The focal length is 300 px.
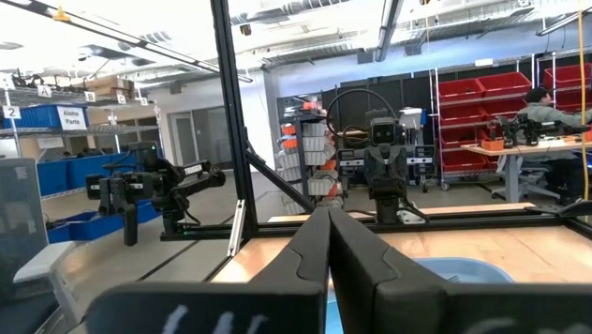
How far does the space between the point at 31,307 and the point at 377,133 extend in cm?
141.2

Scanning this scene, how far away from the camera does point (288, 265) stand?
0.210ft

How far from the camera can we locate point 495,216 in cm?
70.2

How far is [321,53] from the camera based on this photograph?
15.575 feet

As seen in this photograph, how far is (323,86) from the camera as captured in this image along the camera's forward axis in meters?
4.862

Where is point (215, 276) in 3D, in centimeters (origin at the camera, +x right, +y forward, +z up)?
(-16.0, 60.1, -21.8)

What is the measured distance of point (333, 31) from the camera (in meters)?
4.373

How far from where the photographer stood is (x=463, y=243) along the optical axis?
61.8cm

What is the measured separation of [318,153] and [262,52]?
9.139ft

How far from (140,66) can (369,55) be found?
11.368 feet

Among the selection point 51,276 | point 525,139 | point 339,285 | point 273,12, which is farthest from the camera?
point 273,12

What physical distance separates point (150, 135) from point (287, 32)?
2.342 m

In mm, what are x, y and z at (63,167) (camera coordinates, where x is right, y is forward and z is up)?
(-2140, 2752, -4)

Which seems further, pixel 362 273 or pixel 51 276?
pixel 51 276

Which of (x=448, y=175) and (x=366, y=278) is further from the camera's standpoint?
(x=448, y=175)

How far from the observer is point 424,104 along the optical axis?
143.04 inches

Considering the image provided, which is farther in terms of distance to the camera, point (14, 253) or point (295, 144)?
point (295, 144)

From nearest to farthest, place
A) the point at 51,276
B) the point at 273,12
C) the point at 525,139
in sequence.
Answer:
the point at 51,276 → the point at 525,139 → the point at 273,12

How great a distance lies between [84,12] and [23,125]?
131.0 centimetres

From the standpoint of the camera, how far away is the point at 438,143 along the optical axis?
3.628m

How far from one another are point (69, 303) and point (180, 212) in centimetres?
69.9

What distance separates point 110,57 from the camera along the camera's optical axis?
395.8 centimetres

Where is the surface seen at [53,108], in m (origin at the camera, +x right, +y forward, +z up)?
(-2.004, 2.477, 0.485)
